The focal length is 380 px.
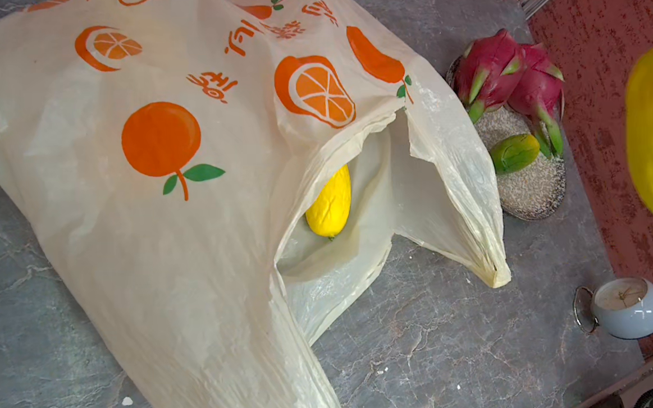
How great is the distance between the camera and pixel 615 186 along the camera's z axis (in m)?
0.720

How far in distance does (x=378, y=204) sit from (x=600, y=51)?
2.208ft

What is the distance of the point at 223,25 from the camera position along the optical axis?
269 millimetres

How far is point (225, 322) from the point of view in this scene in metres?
0.187

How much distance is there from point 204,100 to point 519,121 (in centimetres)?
57.4

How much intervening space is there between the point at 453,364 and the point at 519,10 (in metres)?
0.723

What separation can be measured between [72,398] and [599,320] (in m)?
0.653

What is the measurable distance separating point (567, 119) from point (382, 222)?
0.644 metres

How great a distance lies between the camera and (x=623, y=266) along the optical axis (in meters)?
0.701

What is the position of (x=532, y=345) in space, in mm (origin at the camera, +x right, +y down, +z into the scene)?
(282, 182, 484)

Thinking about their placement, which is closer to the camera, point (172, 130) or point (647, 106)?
point (172, 130)

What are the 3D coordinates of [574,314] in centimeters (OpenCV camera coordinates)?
(38.5, 16.2, 55.2)

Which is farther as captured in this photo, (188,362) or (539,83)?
(539,83)

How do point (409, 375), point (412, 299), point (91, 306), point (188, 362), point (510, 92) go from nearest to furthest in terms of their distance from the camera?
point (188, 362) < point (91, 306) < point (409, 375) < point (412, 299) < point (510, 92)

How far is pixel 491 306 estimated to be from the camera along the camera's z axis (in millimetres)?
473

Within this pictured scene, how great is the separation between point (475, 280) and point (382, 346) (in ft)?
0.570

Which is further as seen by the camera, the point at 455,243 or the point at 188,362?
the point at 455,243

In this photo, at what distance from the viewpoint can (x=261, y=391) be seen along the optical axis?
0.174 m

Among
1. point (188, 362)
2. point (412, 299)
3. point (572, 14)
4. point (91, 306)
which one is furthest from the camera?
point (572, 14)

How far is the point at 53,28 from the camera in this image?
0.252m

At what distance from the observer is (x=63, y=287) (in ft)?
0.909

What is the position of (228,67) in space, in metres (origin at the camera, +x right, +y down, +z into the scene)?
(-0.061, -0.080, 0.254)

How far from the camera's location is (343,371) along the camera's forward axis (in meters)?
0.348
